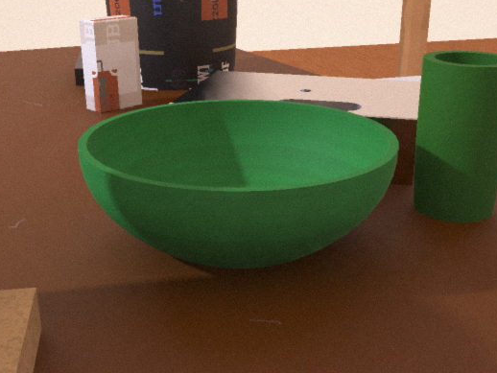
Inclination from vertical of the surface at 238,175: 50°
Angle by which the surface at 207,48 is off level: 87°
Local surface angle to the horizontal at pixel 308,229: 66°
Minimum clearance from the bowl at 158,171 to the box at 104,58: 14 centimeters
